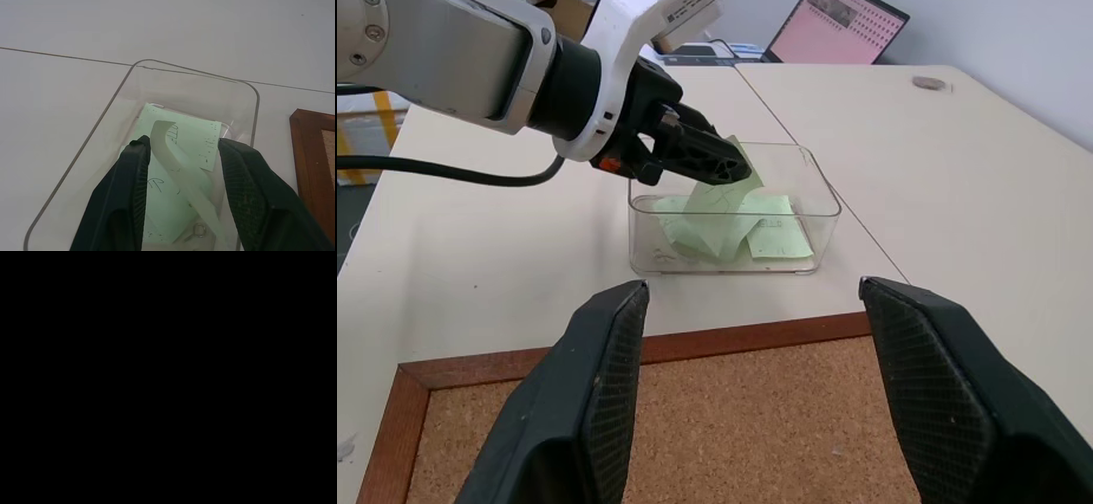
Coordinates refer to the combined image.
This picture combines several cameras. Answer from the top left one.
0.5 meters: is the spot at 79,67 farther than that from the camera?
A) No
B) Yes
A
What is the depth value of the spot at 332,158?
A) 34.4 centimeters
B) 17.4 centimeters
B
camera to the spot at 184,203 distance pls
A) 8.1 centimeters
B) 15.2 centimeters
B
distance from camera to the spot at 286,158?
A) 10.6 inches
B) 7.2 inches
B
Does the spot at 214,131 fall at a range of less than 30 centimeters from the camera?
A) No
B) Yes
B
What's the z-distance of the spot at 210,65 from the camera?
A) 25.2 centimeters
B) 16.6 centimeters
A
